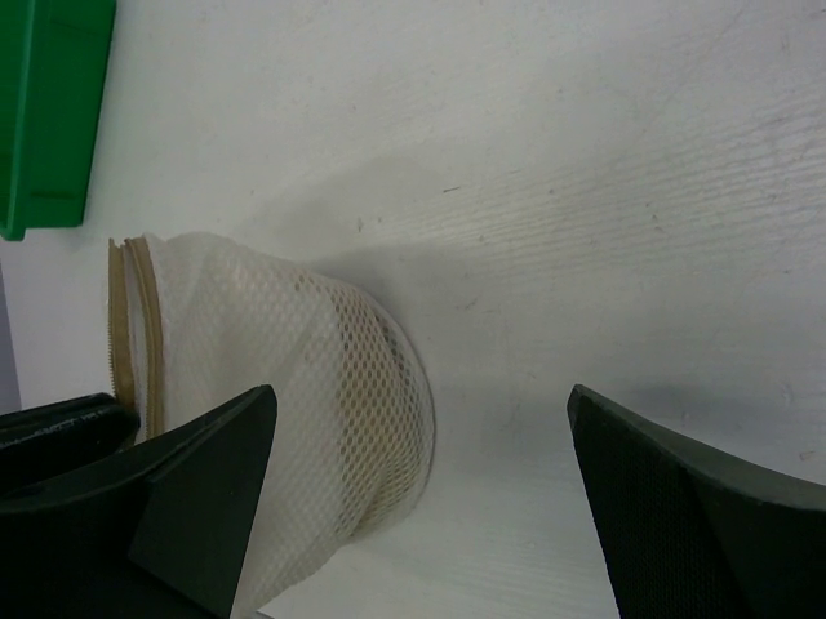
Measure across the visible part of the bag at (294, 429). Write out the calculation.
Actual size ≈ 16.3 cm
Opposite edges: (190, 234), (352, 538)
Size in the image = √((352 − 190)² + (538 − 234)²) = 344 px
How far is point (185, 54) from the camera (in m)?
0.374
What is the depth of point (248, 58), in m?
0.332
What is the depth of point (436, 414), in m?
0.270
